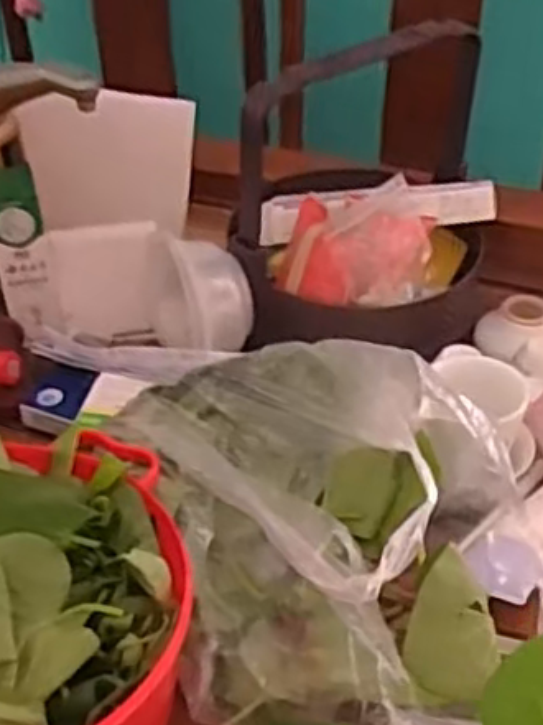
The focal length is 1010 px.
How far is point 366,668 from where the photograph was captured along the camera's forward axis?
50.3 centimetres

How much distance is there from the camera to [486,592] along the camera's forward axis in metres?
0.54

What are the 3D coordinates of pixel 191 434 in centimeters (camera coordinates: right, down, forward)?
(-4.6, 4.4, 60.1)

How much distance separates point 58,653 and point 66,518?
0.221 feet

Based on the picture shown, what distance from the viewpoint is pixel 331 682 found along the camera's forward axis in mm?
498

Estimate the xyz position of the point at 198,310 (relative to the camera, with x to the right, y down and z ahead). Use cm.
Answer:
(-5.2, -3.4, 76.3)

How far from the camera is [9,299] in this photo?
85.2 cm

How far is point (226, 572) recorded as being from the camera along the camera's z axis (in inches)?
23.30

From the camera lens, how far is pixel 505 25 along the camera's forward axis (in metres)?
1.39

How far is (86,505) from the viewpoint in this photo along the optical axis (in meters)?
0.50

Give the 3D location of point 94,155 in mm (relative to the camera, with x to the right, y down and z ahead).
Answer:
(-144, -164, 890)

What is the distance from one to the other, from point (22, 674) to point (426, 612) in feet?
0.70

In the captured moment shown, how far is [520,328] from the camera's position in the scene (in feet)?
2.75

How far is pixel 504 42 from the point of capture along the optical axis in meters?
1.40
